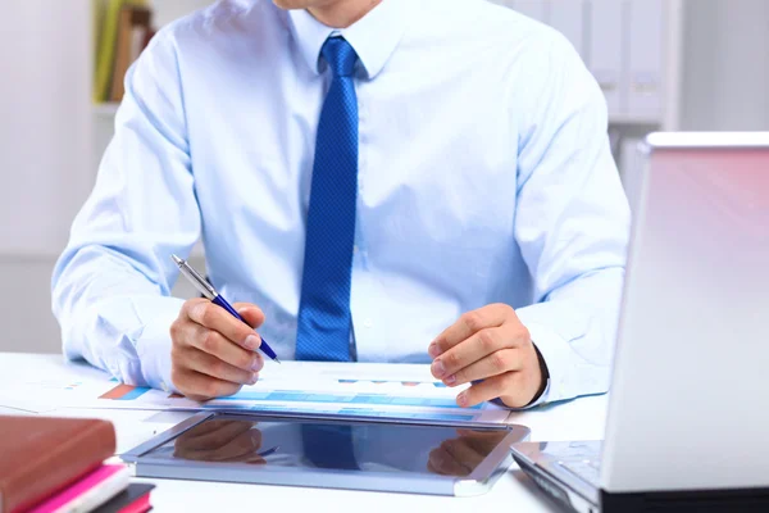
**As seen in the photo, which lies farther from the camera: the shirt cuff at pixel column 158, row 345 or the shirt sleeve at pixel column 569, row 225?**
shirt sleeve

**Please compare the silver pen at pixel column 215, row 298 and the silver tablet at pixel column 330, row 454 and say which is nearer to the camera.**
silver tablet

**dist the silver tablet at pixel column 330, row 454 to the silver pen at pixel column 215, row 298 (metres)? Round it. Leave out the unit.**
0.21

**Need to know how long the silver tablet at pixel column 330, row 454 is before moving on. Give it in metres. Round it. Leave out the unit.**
0.26

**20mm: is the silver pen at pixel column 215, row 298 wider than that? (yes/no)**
no

